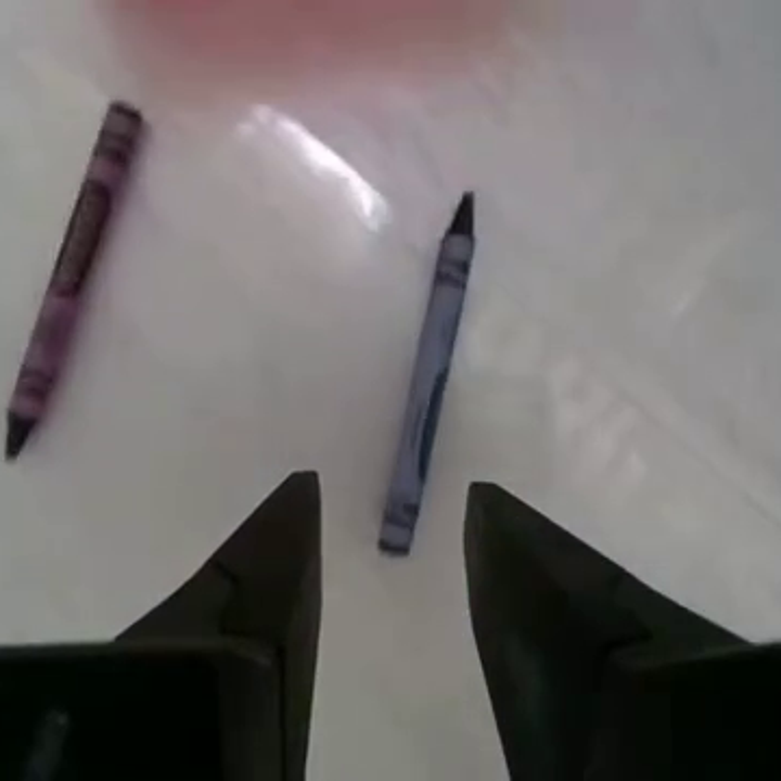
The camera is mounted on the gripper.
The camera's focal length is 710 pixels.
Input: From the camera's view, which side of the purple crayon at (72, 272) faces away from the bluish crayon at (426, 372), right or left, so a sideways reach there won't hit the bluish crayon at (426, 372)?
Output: left
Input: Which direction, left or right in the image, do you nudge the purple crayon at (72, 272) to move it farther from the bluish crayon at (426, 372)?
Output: left
